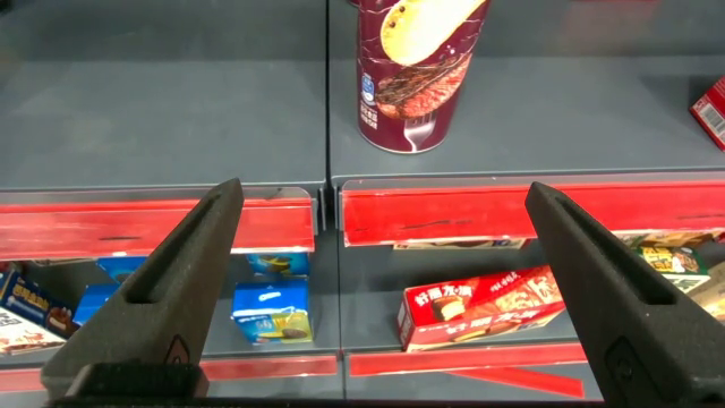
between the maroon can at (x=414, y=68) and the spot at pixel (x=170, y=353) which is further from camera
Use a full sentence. Of the maroon can at (x=414, y=68) and the spot at pixel (x=170, y=353), the one sitting further away is the maroon can at (x=414, y=68).
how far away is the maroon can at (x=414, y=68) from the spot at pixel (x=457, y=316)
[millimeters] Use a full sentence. The distance separating the spot at pixel (x=457, y=316) and the maroon can at (x=414, y=68) is roughly 354 mm.
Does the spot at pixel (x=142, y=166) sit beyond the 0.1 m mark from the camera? yes
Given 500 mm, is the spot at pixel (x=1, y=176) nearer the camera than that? yes
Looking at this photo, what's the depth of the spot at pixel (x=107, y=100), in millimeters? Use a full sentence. The spot at pixel (x=107, y=100) has a depth from the camera of 285 mm.
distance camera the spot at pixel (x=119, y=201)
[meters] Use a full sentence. Seen from the camera, the spot at pixel (x=119, y=201) lies at a depth of 0.226 m.
